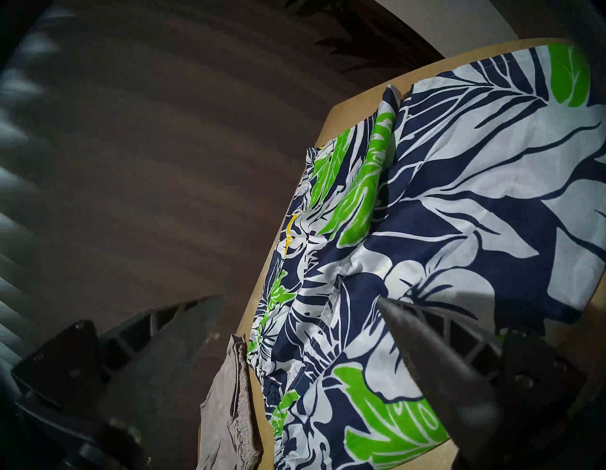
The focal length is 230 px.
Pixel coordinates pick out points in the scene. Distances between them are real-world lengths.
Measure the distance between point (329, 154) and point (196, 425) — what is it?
1.901 metres

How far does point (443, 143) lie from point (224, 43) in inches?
41.44

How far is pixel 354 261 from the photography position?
0.244 m

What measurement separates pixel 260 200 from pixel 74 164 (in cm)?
83.9

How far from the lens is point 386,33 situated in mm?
770

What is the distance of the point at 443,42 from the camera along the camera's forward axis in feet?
1.345

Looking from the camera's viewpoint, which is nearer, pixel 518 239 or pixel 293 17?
pixel 518 239

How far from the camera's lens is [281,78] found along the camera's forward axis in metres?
0.934

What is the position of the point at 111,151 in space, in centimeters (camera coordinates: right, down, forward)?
(-78.3, -34.3, 84.2)

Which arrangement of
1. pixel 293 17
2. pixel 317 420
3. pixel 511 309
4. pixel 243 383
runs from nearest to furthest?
pixel 511 309
pixel 317 420
pixel 243 383
pixel 293 17

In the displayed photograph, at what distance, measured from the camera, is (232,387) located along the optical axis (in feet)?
1.527

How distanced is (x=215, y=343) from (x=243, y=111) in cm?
117.4

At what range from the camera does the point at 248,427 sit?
0.349m

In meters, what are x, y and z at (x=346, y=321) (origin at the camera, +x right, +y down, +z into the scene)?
(0.051, 0.096, 0.246)

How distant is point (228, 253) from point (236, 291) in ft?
0.701

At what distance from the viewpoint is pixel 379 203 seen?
0.842 ft

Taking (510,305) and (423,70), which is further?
(423,70)

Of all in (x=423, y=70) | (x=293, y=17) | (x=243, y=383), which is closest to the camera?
(x=423, y=70)

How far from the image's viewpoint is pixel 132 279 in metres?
1.009

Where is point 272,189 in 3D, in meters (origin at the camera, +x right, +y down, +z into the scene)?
(-0.126, -0.204, 1.055)

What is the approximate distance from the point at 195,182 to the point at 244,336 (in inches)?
27.14

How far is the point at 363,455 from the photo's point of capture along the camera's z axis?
131 mm

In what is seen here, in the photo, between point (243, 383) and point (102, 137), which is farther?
point (102, 137)
